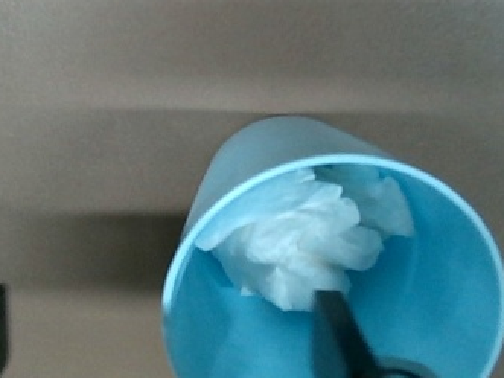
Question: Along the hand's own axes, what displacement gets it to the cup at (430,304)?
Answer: 7.3 centimetres to the right; 0.9 centimetres up; 0.5 centimetres back

